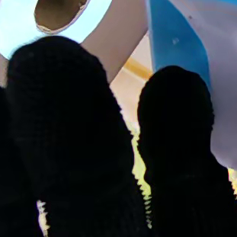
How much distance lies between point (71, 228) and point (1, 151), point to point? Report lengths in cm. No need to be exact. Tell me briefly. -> Taking depth into account, point (71, 228) and point (1, 151) are 2 centimeters apart.
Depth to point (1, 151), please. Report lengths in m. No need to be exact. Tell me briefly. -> Relative to the camera, point (1, 151) sits at a depth of 0.10 meters.
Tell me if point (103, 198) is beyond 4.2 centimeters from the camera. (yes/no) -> Yes.
